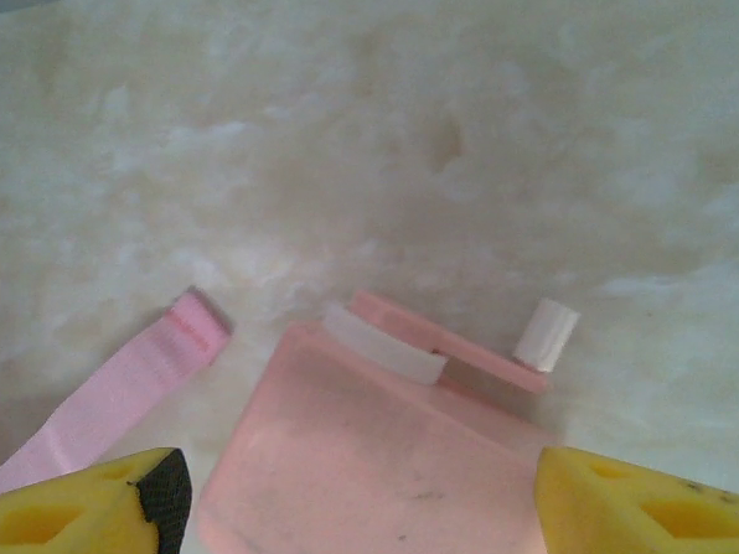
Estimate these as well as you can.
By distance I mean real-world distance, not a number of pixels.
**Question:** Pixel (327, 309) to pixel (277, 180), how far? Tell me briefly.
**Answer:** ~5.2 cm

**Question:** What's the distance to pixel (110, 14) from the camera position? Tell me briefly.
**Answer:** Its depth is about 21.3 cm.

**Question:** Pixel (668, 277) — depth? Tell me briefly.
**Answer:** About 14.2 cm.

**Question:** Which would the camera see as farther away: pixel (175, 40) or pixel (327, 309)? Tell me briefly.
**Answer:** pixel (175, 40)

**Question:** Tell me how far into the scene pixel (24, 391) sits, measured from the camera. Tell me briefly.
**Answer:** Somewhere near 20.5 cm.

